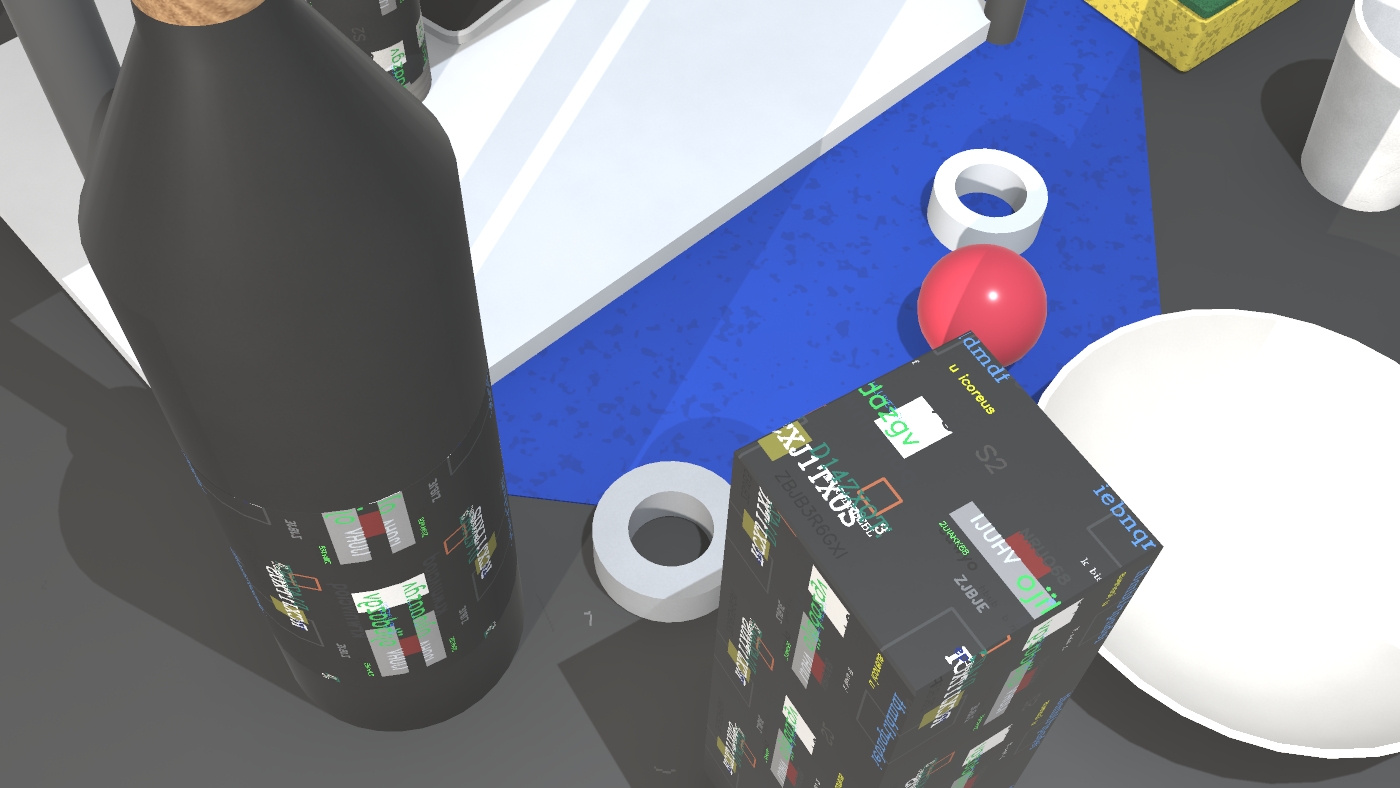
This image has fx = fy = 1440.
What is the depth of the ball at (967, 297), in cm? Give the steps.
True size ≈ 5.0 cm
Endpoints: (922, 286), (1045, 317)
Size in the image = √((1045 − 922)² + (317 − 286)²) = 127 px
Depth = focal length × true size / size in the image = 1440 × 5.0 / 127 = 56.7 cm
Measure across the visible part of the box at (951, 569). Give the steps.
True size ≈ 10.0 cm
Endpoints: (724, 547), (1137, 587)
Size in the image = √((1137 − 724)² + (587 − 547)²) = 415 px
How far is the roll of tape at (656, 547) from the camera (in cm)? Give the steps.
True size ≈ 6.1 cm
Endpoints: (650, 619), (665, 461)
Size in the image = √((665 − 650)² + (619 − 461)²) = 159 px
Depth = focal length × true size / size in the image = 1440 × 6.1 / 159 = 55.2 cm
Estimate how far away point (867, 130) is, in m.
0.681
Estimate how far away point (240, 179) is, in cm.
29.9
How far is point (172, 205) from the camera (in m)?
0.303
